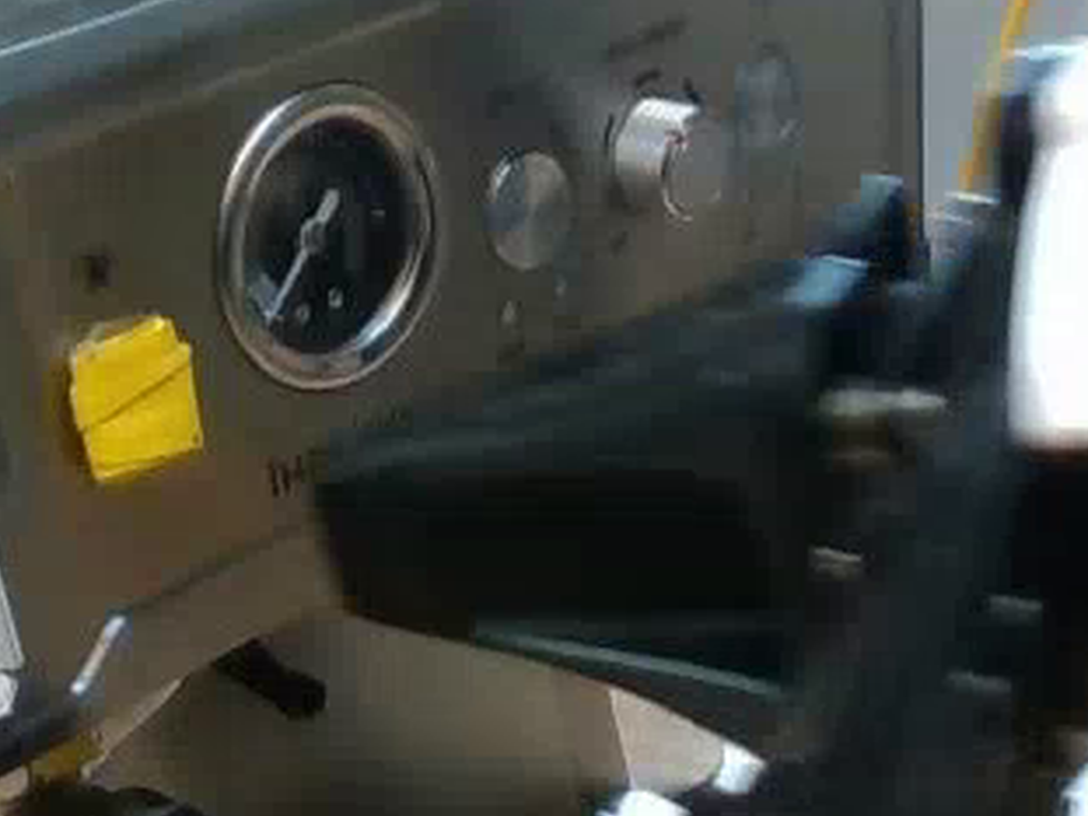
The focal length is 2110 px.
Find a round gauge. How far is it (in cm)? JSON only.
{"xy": [330, 194], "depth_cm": 33.2}
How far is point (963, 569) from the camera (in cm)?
20.8
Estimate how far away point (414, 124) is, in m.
0.341
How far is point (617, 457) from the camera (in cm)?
22.8
